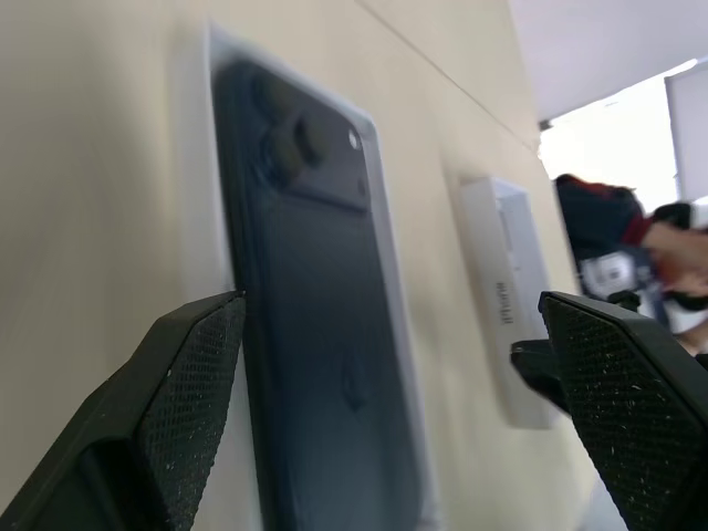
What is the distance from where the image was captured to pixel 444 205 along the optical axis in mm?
311

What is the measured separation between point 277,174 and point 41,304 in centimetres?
7.4

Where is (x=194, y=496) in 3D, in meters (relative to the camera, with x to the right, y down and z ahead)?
(-0.027, 0.039, 0.072)

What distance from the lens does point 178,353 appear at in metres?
0.07

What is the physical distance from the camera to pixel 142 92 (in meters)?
0.13

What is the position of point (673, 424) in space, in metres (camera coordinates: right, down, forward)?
(0.045, 0.022, 0.060)

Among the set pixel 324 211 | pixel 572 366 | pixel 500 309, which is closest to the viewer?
pixel 572 366

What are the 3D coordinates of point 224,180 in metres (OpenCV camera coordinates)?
(-0.038, -0.025, 0.127)

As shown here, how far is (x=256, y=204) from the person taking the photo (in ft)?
0.42

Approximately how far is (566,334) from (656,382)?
2.8 cm

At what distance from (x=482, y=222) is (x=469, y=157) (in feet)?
0.26

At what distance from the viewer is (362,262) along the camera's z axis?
173 millimetres

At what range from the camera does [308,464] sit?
0.12 m

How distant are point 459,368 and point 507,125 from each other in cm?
35.8

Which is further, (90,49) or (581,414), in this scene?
(90,49)

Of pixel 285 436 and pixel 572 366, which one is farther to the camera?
pixel 285 436

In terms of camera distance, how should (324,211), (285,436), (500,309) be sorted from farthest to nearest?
1. (500,309)
2. (324,211)
3. (285,436)

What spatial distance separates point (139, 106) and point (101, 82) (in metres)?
0.01

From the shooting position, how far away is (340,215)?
16.7 centimetres

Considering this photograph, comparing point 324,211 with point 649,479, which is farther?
point 324,211

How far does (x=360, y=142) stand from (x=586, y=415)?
14.7 cm

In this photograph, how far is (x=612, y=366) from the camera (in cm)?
7.4

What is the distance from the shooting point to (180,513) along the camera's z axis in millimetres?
67
